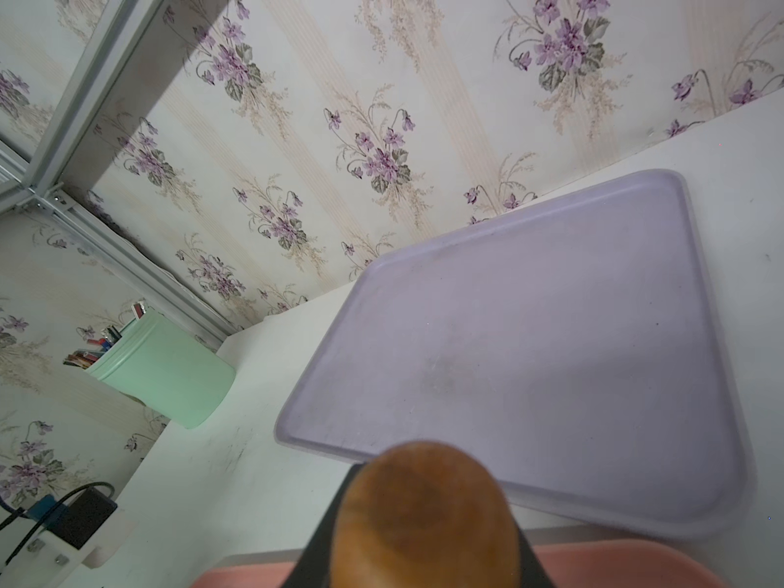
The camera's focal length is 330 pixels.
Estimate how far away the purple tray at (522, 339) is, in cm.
26.0
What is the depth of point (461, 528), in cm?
6.1
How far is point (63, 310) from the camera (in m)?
0.556
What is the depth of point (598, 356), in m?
0.221
